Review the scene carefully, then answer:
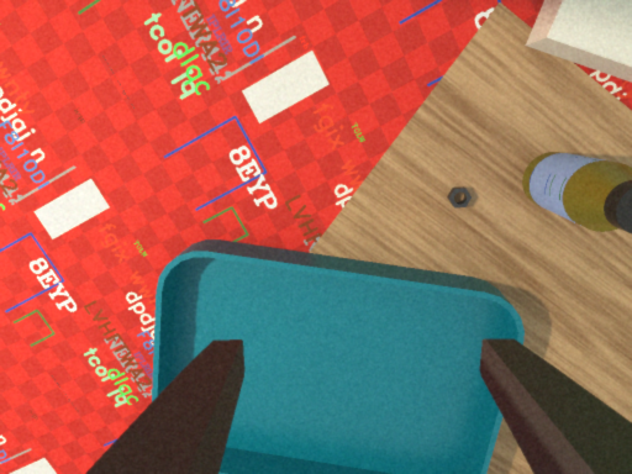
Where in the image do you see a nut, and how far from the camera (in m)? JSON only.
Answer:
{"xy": [463, 201], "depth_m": 0.377}

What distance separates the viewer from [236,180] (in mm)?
392

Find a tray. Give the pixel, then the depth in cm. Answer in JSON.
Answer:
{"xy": [338, 358], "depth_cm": 42.6}

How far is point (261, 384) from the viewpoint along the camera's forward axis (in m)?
0.439

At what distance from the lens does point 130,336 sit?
0.439m

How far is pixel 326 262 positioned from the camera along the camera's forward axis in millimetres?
384

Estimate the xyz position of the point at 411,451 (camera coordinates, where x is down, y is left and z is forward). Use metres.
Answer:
(0.212, -0.095, 0.447)

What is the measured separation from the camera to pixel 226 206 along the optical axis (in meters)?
0.399

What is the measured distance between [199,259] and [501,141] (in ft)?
0.911

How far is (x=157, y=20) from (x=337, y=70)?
5.90 inches

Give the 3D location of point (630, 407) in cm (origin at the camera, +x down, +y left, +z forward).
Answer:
(16.0, -29.4, 42.3)

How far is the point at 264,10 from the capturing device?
35.5cm

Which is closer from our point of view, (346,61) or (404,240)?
(346,61)

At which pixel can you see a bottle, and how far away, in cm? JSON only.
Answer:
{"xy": [582, 190], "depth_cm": 28.6}

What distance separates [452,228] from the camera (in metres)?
0.390

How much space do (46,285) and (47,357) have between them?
0.077 metres

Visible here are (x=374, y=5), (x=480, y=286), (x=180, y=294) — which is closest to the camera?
(x=374, y=5)

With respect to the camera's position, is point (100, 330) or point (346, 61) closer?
point (346, 61)

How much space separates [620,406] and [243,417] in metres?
0.358

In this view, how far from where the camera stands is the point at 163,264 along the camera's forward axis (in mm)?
417
